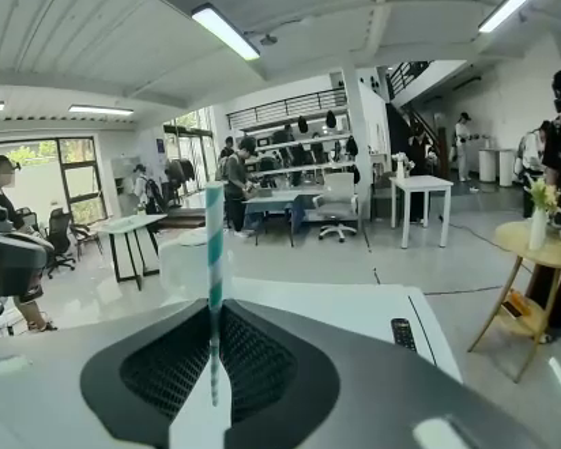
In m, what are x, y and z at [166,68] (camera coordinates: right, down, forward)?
(-1.590, -2.388, 2.269)

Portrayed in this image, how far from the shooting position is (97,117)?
10.365 ft

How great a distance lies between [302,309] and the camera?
0.60 meters

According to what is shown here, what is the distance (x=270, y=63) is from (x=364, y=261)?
3387 mm

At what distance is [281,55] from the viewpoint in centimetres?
276.2

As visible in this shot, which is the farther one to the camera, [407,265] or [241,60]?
[241,60]

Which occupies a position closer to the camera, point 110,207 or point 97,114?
point 97,114

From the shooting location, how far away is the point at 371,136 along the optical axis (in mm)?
5671

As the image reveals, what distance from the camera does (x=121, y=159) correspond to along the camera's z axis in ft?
12.46

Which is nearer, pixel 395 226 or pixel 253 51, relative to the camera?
pixel 253 51

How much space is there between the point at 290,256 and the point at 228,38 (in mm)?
2564

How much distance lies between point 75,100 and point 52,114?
34.48 inches

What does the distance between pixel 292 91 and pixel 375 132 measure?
14.922ft

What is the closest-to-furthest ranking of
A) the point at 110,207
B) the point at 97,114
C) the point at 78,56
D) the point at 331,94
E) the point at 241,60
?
1. the point at 78,56
2. the point at 241,60
3. the point at 97,114
4. the point at 110,207
5. the point at 331,94

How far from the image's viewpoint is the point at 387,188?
3536mm

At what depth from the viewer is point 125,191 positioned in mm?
4011

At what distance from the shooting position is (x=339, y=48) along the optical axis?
277.6cm

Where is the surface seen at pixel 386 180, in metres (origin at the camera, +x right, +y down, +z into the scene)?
(1.817, -0.706, 3.472)

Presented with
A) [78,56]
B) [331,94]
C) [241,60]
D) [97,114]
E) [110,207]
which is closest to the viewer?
[78,56]

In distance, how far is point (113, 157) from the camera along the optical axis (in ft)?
12.56

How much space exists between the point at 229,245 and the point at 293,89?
315.03 inches

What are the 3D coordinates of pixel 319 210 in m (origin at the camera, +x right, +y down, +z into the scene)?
(0.565, -0.202, 3.066)

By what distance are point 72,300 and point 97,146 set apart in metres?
3.91
